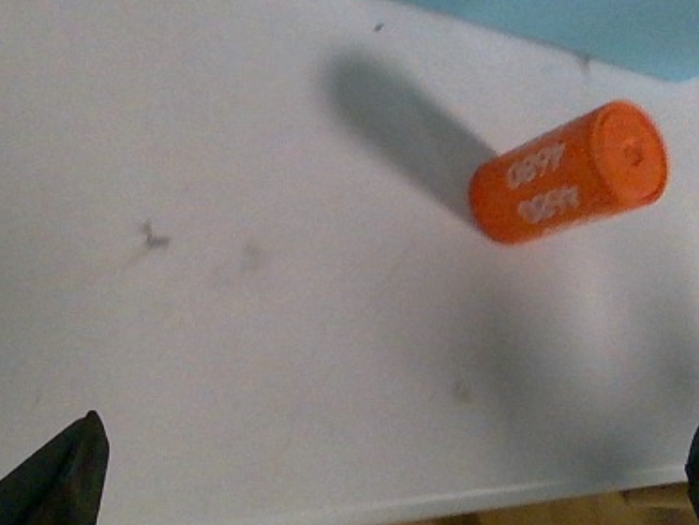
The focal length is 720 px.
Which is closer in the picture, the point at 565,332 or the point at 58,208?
the point at 58,208

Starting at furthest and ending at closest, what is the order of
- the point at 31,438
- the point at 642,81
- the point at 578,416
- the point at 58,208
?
1. the point at 642,81
2. the point at 578,416
3. the point at 58,208
4. the point at 31,438

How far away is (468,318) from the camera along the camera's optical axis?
0.348m

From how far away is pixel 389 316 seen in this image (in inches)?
12.82

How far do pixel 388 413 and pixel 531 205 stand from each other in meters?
0.111

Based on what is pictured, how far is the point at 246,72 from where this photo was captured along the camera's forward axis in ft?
1.035

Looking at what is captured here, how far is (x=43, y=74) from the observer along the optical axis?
271mm

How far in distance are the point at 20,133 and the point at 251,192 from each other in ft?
0.307

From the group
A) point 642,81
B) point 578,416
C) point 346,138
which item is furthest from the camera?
point 642,81

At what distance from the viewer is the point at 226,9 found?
1.039ft

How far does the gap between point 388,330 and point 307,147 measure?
9.0 centimetres

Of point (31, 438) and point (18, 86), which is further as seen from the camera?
point (18, 86)

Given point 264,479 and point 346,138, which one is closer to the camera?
point 264,479

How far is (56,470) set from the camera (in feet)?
0.273

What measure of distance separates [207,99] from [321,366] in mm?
123

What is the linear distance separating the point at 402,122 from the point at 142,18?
13.0cm

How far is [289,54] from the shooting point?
12.94 inches

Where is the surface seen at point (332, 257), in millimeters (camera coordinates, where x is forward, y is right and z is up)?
(318, -8, 2)

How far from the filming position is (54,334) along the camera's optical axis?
0.252 meters

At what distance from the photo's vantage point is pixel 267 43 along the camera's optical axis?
0.324 meters

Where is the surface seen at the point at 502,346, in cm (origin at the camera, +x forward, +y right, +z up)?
(35.5, 7.5, -4.2)

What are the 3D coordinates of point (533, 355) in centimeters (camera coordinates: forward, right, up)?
(36.3, 9.2, -4.7)

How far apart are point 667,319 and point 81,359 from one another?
0.327m
